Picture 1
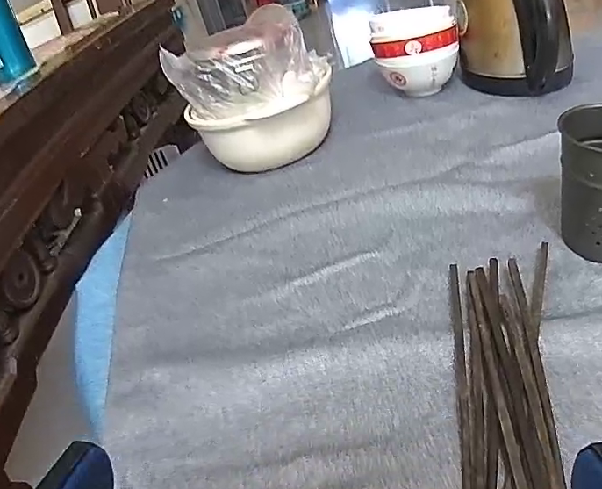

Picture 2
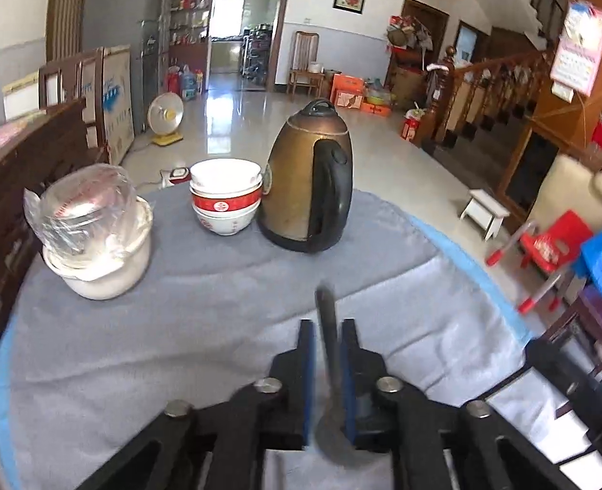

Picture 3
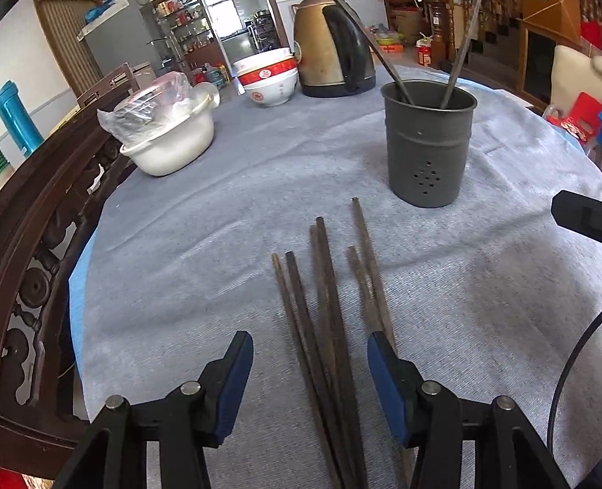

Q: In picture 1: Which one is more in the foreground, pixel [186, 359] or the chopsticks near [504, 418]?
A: The chopsticks near [504, 418].
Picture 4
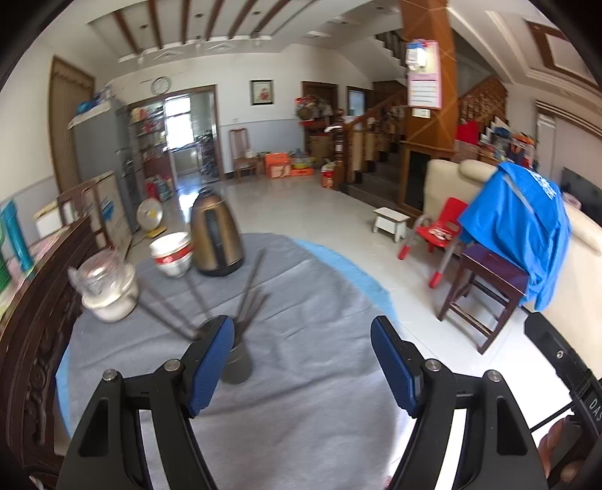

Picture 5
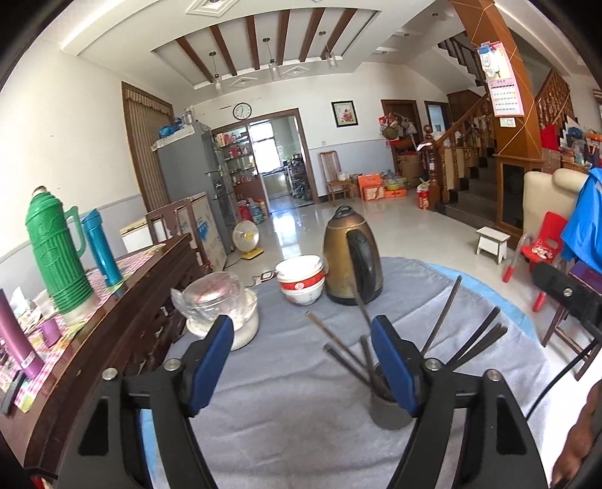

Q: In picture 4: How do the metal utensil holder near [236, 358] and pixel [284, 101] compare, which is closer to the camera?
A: The metal utensil holder near [236, 358].
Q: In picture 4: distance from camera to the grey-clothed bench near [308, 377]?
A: Approximately 0.368 meters.
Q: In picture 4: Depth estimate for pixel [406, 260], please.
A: Approximately 1.729 meters.
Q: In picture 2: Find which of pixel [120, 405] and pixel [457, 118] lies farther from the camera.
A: Pixel [457, 118].
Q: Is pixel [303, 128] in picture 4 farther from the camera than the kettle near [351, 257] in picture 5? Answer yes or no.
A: Yes.
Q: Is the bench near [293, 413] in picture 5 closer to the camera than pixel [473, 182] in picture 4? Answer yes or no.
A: Yes.
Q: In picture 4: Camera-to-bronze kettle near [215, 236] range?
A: Approximately 0.516 meters.
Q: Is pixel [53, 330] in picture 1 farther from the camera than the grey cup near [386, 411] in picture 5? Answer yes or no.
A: Yes.
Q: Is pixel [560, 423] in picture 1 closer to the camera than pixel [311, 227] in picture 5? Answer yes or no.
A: Yes.
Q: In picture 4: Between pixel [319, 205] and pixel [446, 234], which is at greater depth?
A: Pixel [319, 205].
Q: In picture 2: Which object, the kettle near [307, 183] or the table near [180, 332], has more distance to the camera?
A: The kettle.
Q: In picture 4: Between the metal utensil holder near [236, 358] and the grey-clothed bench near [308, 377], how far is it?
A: Approximately 0.133 meters.
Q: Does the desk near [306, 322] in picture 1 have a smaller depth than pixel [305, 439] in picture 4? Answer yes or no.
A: No.
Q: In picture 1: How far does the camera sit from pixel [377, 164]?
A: Approximately 0.573 meters.
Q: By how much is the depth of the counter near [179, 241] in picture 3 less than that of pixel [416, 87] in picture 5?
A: 3.524 meters.
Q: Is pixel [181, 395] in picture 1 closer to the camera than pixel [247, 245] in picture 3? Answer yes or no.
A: No.
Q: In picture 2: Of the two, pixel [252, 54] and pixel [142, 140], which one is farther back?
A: Pixel [252, 54].
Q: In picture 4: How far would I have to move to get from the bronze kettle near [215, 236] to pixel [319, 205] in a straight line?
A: Approximately 2.423 meters.
